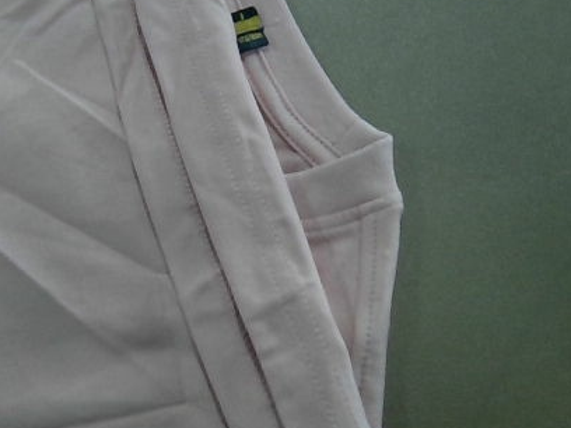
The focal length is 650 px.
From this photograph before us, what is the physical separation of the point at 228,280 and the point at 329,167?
0.160 ft

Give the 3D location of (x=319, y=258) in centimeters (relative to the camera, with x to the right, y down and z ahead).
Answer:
(1.1, 1.4, 20.3)

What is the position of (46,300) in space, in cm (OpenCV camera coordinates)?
(-7.6, 2.7, 20.0)

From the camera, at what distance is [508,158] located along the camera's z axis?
212mm

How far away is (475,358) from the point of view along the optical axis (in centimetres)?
19.2

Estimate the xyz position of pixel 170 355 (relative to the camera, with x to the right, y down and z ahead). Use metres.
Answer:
(-0.035, 0.043, 0.194)

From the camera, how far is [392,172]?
0.209 metres

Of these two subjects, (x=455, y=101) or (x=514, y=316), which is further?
(x=455, y=101)

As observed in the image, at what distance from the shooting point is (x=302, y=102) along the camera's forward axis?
219 mm

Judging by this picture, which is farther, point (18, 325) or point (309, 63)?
point (309, 63)

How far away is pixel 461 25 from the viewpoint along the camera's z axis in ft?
0.745

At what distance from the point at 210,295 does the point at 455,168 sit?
0.088m

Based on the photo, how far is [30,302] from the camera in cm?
20.0

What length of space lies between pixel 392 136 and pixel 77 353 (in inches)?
4.80

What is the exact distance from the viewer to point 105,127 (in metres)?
0.218

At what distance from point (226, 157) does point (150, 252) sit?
0.039m

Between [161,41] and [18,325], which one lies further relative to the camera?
[161,41]

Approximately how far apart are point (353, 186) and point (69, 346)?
102 mm

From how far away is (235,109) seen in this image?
0.212 meters

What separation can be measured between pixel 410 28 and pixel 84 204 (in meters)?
0.126

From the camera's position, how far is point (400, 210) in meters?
0.204
